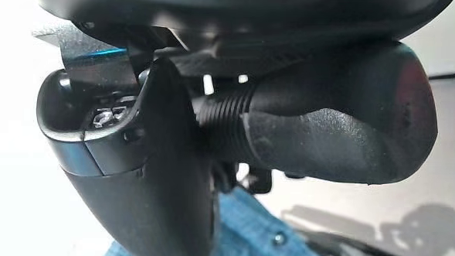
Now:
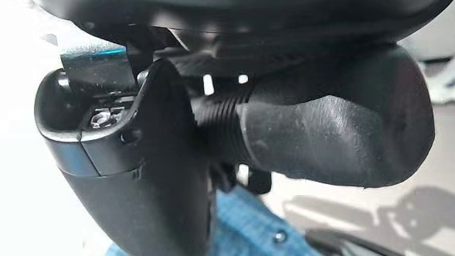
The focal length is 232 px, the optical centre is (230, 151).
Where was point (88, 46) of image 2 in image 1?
moved
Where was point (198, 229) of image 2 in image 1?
on the gripper
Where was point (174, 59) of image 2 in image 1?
on the gripper
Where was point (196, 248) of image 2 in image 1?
on the gripper
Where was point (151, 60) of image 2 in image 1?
on the gripper
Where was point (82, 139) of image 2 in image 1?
moved
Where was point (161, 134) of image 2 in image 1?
on the gripper
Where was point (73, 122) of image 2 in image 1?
on the gripper
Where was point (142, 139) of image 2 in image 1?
on the gripper
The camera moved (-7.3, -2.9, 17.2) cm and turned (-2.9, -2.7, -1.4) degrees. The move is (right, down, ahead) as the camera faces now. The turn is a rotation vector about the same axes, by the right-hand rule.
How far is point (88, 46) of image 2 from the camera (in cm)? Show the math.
In image 1: it moved, so can't triangulate
Depth: about 6.8 cm
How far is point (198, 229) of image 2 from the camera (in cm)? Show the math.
In image 1: it moves with the camera, so can't triangulate
Depth: about 9.4 cm
